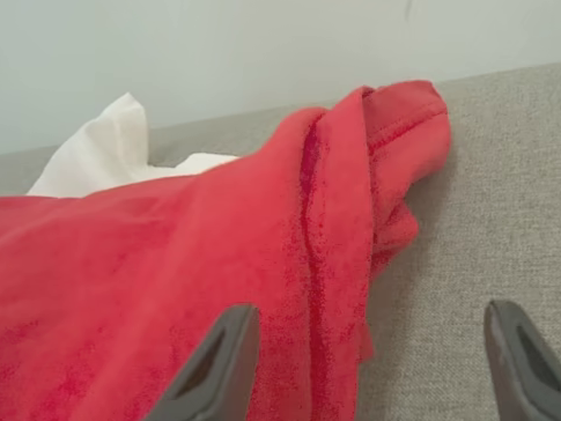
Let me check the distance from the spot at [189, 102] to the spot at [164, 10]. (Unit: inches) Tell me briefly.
Straight line: 3.1 inches.
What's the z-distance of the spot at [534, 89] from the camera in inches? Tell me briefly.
Roughly 11.0 inches.
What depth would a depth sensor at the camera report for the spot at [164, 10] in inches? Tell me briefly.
20.8 inches from the camera.
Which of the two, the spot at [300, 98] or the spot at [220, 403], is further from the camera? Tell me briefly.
Farther: the spot at [300, 98]
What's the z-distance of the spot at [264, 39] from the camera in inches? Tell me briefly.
Approximately 20.1 inches.
